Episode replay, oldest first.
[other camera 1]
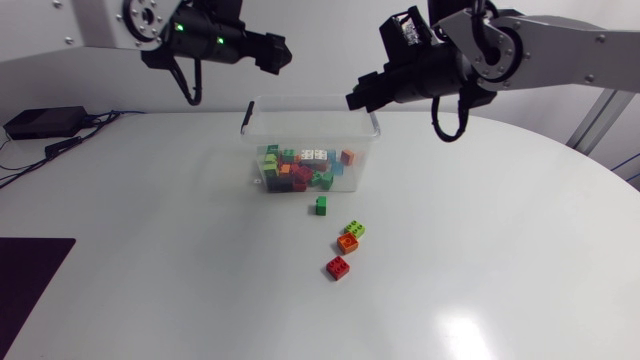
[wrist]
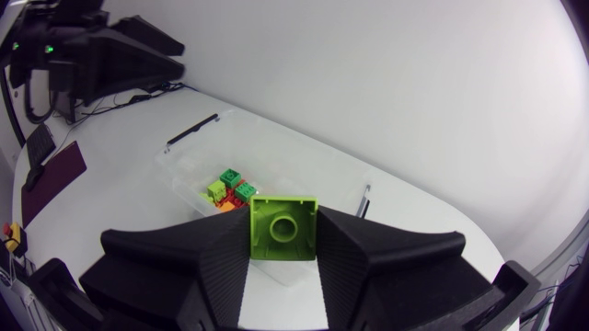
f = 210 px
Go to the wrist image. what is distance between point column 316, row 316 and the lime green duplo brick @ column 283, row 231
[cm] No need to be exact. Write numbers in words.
twenty-nine centimetres
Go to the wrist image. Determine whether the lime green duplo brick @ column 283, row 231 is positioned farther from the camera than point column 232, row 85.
no
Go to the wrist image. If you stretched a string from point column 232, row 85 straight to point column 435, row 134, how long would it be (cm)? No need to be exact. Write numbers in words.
sixty-eight centimetres
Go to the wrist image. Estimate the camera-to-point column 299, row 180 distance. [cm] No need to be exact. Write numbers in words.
thirty-six centimetres
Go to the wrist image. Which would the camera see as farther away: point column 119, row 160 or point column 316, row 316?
point column 119, row 160
